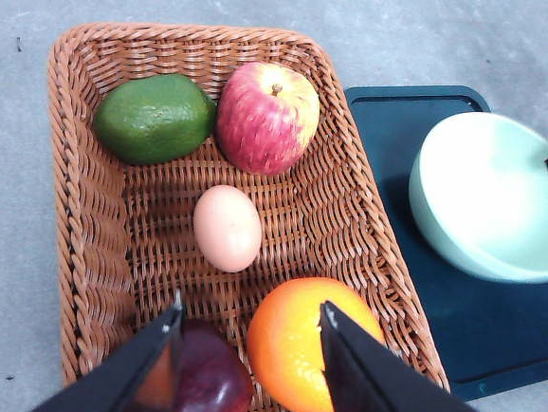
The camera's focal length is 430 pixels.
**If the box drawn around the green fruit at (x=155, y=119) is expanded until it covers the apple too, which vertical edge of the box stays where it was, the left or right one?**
left

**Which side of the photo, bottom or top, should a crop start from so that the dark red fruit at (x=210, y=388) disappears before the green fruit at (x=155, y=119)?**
bottom

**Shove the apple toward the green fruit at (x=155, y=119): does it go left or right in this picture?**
left

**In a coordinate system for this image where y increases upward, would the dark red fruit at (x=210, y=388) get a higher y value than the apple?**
no

